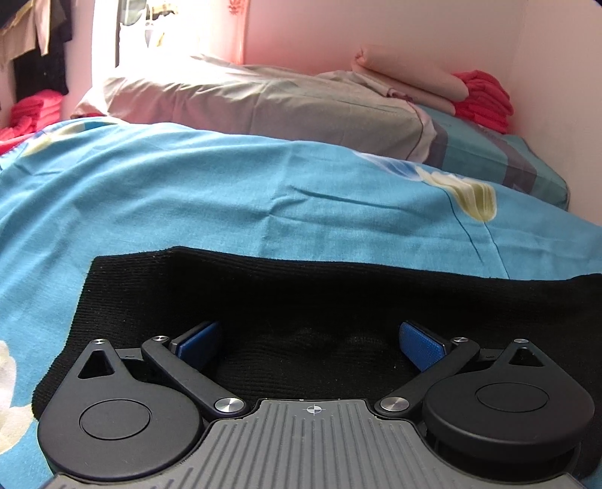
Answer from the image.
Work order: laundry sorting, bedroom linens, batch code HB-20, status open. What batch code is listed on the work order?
HB-20

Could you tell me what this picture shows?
A gripper with two dark fingers is close to a piece of black ribbed fabric lying on a blue floral sheet, with another bed and folded pink cloths in the background.

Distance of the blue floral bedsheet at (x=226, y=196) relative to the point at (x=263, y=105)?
approx. 537 mm

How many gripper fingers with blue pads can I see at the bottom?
There are two of them.

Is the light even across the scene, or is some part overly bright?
It's uneven, with the area at the upper left very bright and washed out.

